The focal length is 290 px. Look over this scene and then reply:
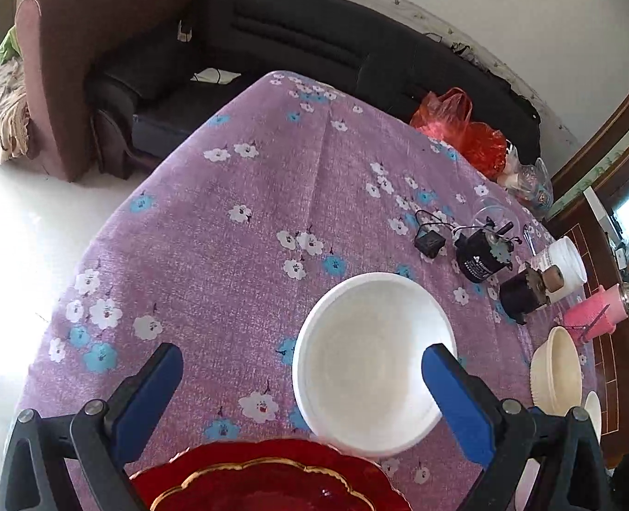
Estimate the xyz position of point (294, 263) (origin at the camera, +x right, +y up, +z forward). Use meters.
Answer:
(-0.017, -0.007, 0.244)

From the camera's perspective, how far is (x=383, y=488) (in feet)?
0.441

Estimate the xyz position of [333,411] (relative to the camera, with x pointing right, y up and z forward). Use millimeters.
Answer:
(13, -103, 168)

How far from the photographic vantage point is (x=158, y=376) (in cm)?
8.1

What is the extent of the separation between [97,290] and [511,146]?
5.092 ft

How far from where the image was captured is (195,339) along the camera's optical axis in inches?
7.04

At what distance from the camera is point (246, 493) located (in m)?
0.126

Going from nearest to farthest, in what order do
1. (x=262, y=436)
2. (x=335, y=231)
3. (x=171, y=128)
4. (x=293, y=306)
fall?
(x=262, y=436)
(x=293, y=306)
(x=335, y=231)
(x=171, y=128)

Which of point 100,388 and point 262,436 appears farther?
point 262,436

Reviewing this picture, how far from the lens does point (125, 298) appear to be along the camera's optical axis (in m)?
0.167

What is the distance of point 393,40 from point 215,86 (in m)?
0.765

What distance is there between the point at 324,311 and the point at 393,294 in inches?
2.26

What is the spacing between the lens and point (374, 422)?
176 mm

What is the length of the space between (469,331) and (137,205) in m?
0.362

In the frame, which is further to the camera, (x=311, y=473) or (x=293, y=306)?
(x=293, y=306)

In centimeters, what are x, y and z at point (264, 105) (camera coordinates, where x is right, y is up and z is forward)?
(-6.6, 20.4, 34.4)

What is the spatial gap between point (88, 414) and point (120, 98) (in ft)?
3.530

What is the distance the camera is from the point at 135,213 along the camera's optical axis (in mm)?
205

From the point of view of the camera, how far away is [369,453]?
0.151m

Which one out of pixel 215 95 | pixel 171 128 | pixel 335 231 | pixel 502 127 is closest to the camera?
pixel 335 231

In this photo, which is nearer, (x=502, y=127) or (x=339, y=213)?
(x=339, y=213)

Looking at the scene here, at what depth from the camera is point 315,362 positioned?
0.171m

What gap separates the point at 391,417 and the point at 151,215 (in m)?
0.249
